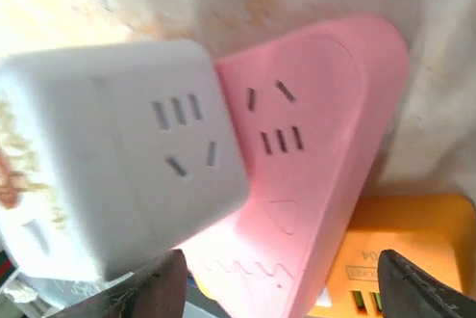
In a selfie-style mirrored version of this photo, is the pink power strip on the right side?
no
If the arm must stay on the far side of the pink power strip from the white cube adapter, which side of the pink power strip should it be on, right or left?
right
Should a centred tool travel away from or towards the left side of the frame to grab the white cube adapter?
towards
